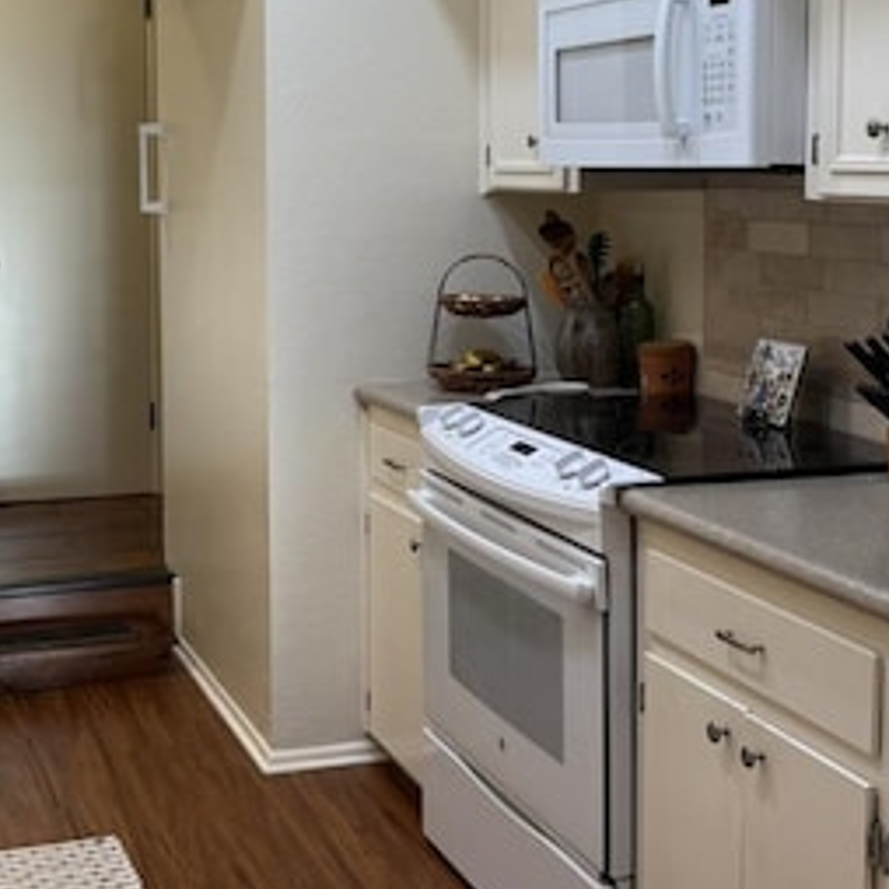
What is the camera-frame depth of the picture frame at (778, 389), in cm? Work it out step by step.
Edges: (782, 339), (763, 428)
True span across the view ≈ 17.7 cm
Span in the image = √((782 − 763)² + (428 − 339)²) = 91 px
Focal length ≈ 1450 px
Distance from the camera = focal length × true span ÷ span in the image = 1450 × 17.7 ÷ 91 = 282.0 cm
